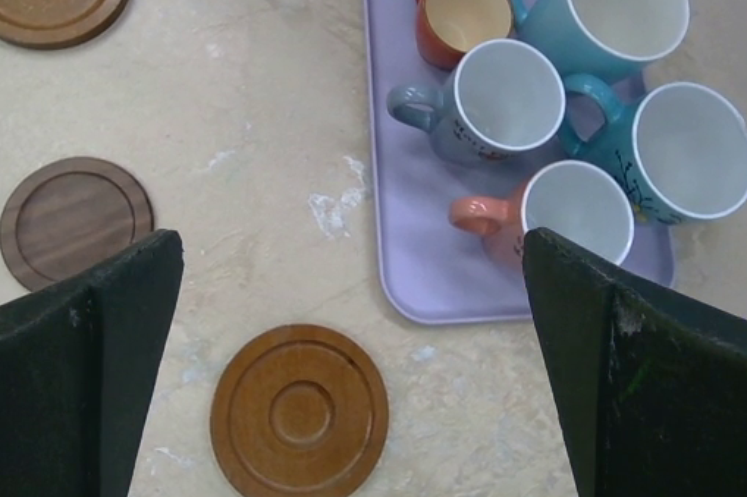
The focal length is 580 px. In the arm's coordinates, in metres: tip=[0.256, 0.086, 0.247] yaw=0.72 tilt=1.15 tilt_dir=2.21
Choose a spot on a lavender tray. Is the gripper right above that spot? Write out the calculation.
Lavender tray: at (436, 269)
Where the gripper would land: (290, 291)
Error right in the picture: about 0.098 m
Error up in the picture: about 0.015 m
Picture right, in the arm's axes = (cos(yaw), sin(yaw)) = (cos(0.72), sin(0.72)) = (0.752, 0.659)
Picture up, in the arm's axes = (-sin(yaw), cos(yaw)) = (-0.659, 0.752)
Move = error right * picture right + error up * picture up = 0.098 * (0.752, 0.659) + 0.015 * (-0.659, 0.752) = (0.064, 0.076) m
Goal = tip + move = (0.256, 0.086) + (0.064, 0.076) = (0.320, 0.162) m
Length of the move = sqrt(0.064^2 + 0.076^2) = 0.099 m
Lined up (within 0.02 m)? 0.099 >= 0.02, so no
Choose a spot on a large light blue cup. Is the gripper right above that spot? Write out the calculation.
Large light blue cup: at (608, 16)
Where the gripper would land: (290, 291)
Error right in the picture: about 0.206 m
Error up in the picture: about 0.180 m
Picture right, in the arm's axes = (cos(yaw), sin(yaw)) = (cos(0.72), sin(0.72)) = (0.752, 0.659)
Picture up, in the arm's axes = (-sin(yaw), cos(yaw)) = (-0.659, 0.752)
Move = error right * picture right + error up * picture up = 0.206 * (0.752, 0.659) + 0.180 * (-0.659, 0.752) = (0.036, 0.271) m
Goal = tip + move = (0.256, 0.086) + (0.036, 0.271) = (0.292, 0.357) m
Length of the move = sqrt(0.036^2 + 0.271^2) = 0.273 m
Lined up (within 0.02 m)? 0.273 >= 0.02, so no
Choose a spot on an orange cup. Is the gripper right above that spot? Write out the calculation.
Orange cup: at (465, 8)
Where the gripper would land: (290, 291)
Error right in the picture: about 0.108 m
Error up in the picture: about 0.182 m
Picture right, in the arm's axes = (cos(yaw), sin(yaw)) = (cos(0.72), sin(0.72)) = (0.752, 0.659)
Picture up, in the arm's axes = (-sin(yaw), cos(yaw)) = (-0.659, 0.752)
Move = error right * picture right + error up * picture up = 0.108 * (0.752, 0.659) + 0.182 * (-0.659, 0.752) = (-0.039, 0.208) m
Goal = tip + move = (0.256, 0.086) + (-0.039, 0.208) = (0.217, 0.294) m
Length of the move = sqrt((-0.039)^2 + 0.208^2) = 0.212 m
Lined up (within 0.02 m)? 0.212 >= 0.02, so no
